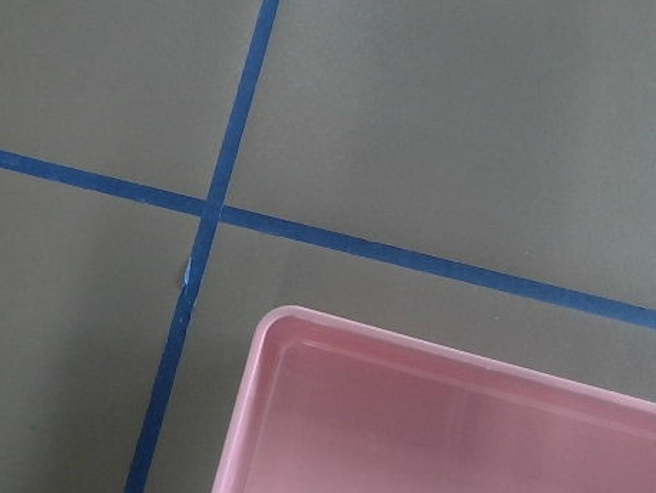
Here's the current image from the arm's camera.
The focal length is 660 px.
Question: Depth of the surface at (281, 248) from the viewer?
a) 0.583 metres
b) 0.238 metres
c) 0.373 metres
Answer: c)

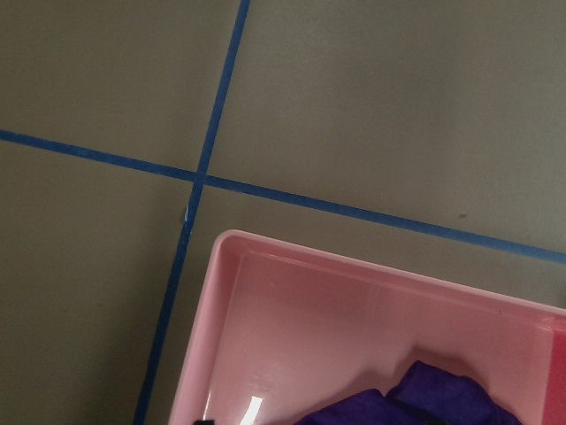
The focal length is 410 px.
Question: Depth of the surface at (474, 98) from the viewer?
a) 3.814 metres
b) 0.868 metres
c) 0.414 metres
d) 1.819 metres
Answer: c)

